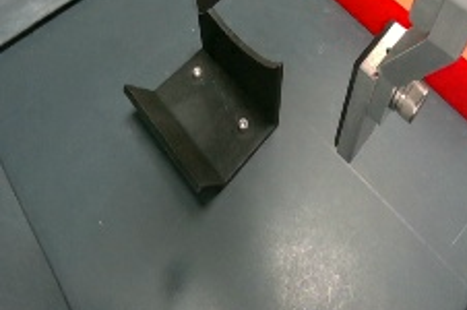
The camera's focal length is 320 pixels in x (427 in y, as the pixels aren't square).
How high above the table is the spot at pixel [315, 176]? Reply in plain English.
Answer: Its height is 0.0 in.
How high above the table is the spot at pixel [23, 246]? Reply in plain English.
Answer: It's 0.7 in up.
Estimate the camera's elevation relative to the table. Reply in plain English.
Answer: It's 11.3 in up.
